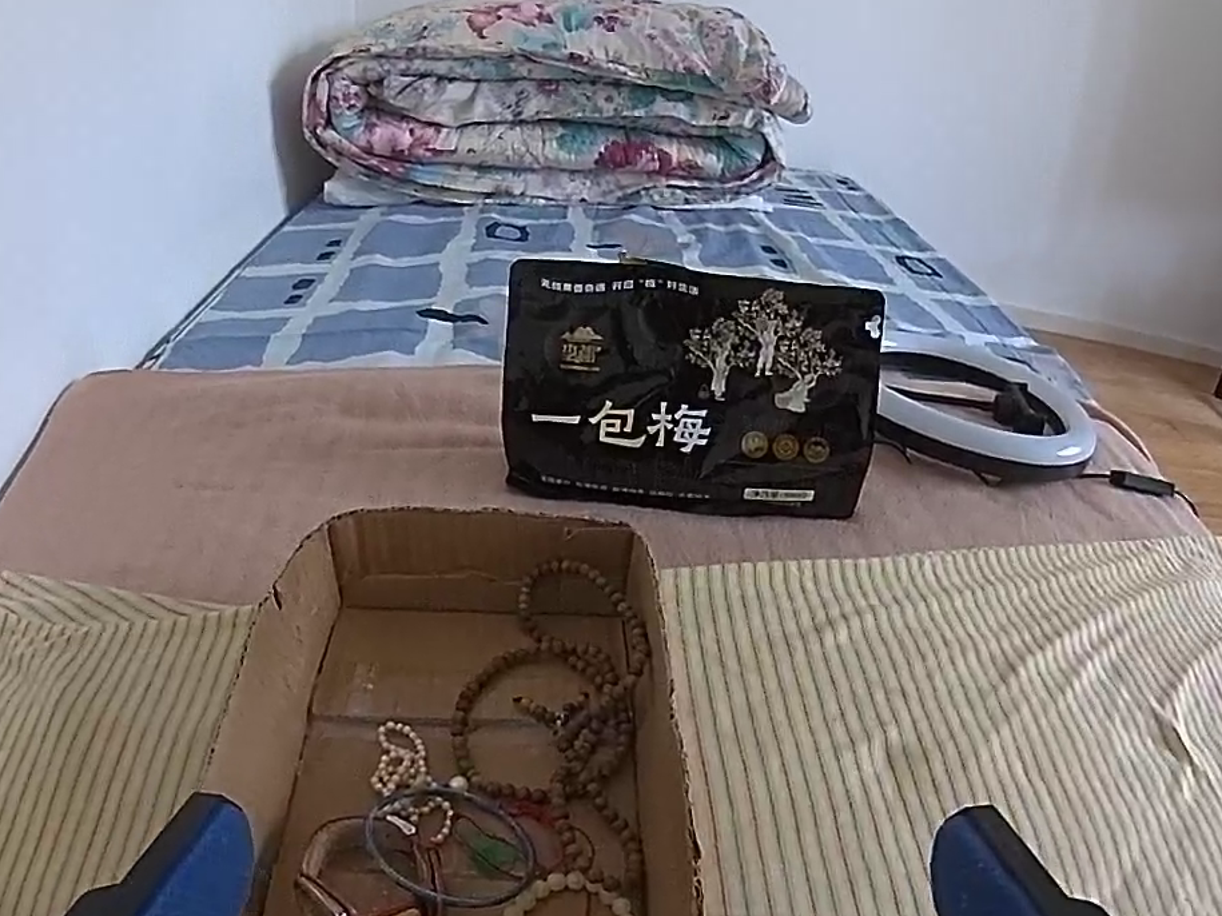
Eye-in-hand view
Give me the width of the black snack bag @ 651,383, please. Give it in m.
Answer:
Roughly 0.150 metres.
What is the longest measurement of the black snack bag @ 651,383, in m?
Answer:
Roughly 0.232 metres.
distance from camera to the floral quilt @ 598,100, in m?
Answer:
Roughly 1.050 metres.
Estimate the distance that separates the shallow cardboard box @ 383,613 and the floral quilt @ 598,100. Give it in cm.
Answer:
Roughly 94.5 centimetres.
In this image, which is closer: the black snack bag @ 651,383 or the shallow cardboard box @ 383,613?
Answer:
The shallow cardboard box.
